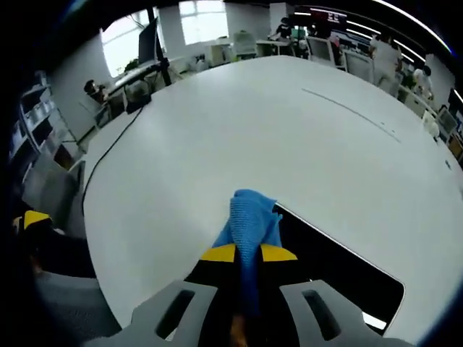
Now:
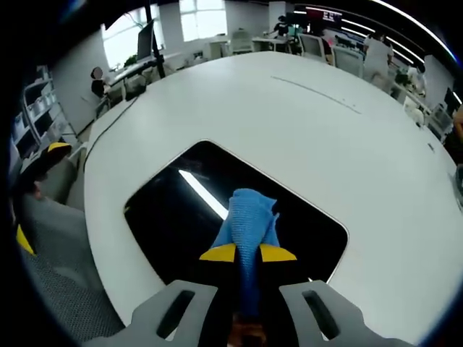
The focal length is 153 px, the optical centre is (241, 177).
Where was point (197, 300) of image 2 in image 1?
on the gripper
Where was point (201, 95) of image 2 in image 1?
[232, 113]
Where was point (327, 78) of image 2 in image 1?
[355, 91]
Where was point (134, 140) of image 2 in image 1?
[147, 183]
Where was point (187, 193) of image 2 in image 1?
hidden
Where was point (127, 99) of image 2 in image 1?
[130, 110]
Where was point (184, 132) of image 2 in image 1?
[228, 180]
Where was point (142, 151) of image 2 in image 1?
[164, 207]
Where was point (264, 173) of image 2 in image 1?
[351, 250]
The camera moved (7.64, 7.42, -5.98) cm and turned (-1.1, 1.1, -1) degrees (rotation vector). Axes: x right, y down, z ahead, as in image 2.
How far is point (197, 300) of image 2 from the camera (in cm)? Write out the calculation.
Match in image 1: it moves with the camera, so can't triangulate
Depth ~ 4.8 cm
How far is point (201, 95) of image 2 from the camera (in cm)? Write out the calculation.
Match in image 1: (232, 113)
Lens distortion: too large to triangulate
Depth ~ 32.0 cm
